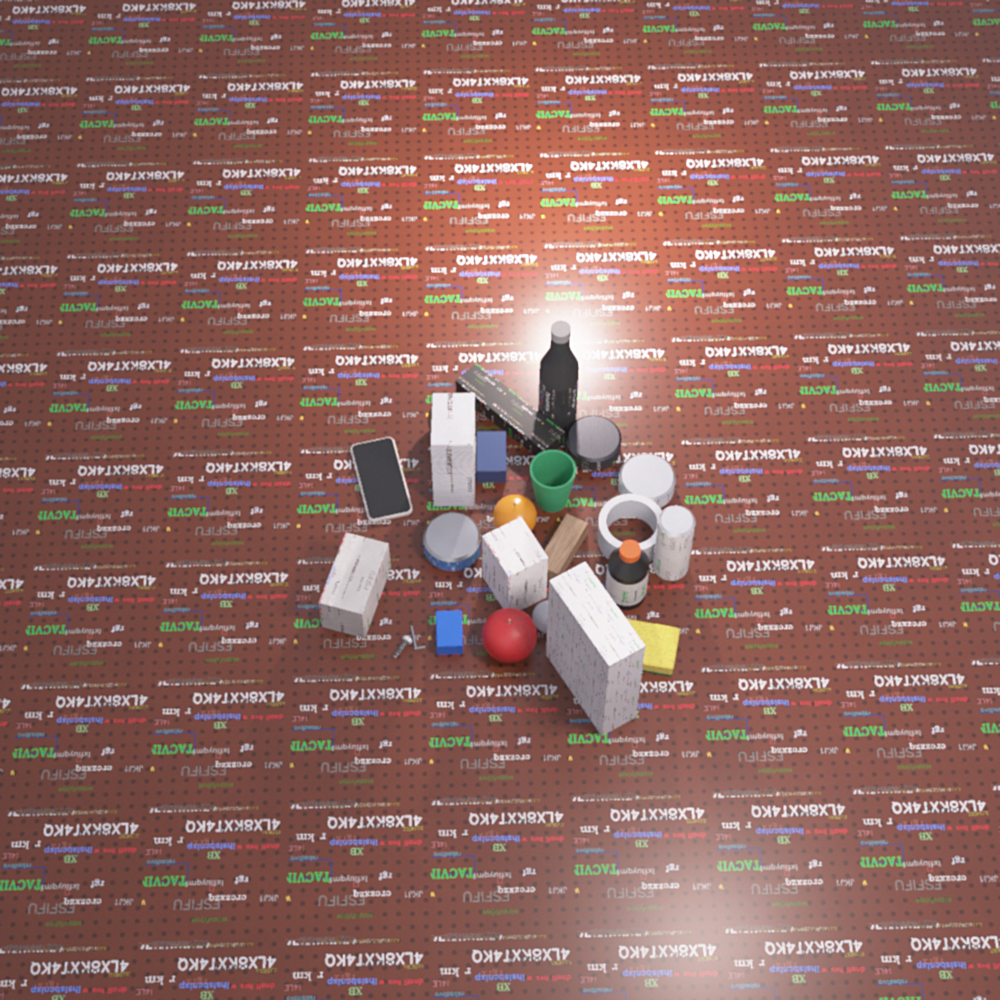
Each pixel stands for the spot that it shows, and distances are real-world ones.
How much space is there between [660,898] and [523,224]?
1.178 meters

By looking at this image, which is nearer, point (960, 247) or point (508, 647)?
point (508, 647)

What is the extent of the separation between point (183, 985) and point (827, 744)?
3.098 feet

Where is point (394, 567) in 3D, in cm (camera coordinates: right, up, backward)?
(-15.6, -10.0, -299.1)

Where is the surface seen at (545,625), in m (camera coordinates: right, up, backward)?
(0.065, -0.180, -2.901)

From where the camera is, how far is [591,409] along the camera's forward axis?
10.298 feet

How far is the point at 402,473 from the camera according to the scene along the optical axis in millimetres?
3069

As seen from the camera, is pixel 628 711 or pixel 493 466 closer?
pixel 628 711

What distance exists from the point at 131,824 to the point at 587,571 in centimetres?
71.8

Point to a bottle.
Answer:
(627, 575)

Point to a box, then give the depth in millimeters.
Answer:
(491, 457), 3052 millimeters

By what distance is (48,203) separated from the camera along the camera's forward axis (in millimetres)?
3355

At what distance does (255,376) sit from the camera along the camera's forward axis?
3.172m

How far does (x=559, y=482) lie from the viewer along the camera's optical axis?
3049mm

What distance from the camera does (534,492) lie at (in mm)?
3026

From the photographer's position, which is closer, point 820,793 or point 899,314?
point 820,793

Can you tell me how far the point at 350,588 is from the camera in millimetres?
2887

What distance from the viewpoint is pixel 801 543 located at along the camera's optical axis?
118.60 inches

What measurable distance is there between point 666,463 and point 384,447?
432 mm
